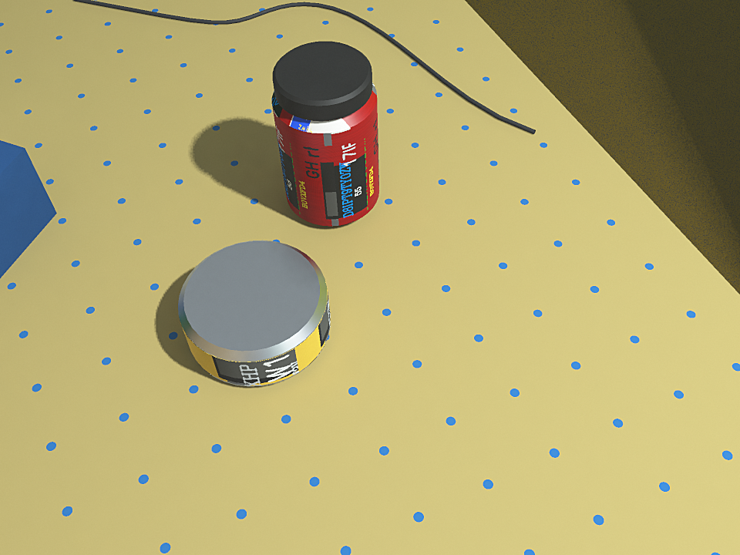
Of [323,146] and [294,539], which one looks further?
[323,146]

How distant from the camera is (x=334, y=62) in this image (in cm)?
47.3

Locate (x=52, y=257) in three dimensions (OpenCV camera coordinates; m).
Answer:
(-0.205, -0.013, 0.528)

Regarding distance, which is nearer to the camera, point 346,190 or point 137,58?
point 346,190

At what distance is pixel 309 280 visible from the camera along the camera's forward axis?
467 millimetres

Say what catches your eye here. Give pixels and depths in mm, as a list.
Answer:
- can [255, 312]: 454 mm

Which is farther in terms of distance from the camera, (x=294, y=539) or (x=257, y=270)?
(x=257, y=270)

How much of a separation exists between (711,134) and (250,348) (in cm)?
150.1

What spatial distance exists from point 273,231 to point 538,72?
1421 millimetres

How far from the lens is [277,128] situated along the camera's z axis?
486 millimetres

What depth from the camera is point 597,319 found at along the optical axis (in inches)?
19.19

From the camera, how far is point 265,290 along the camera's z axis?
1.519 feet

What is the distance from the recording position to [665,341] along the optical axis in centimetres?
47.7

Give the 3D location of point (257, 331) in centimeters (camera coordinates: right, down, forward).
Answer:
(-6.1, 2.9, 44.6)

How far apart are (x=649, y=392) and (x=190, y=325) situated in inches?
10.15

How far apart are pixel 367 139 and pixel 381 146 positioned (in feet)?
0.317

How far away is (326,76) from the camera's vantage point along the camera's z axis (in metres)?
0.465

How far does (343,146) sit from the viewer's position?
0.477 meters
